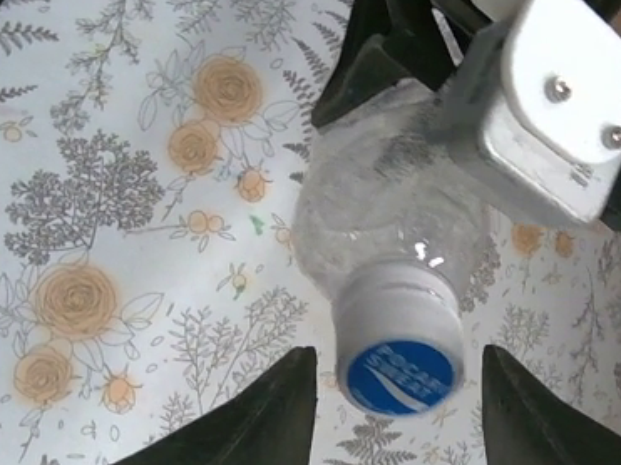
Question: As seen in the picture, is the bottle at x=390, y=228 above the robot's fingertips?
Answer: Yes.

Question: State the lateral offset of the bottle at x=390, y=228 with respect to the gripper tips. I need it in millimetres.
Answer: For the bottle at x=390, y=228: 2 mm left.

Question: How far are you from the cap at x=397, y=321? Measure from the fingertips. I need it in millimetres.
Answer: approx 11 mm

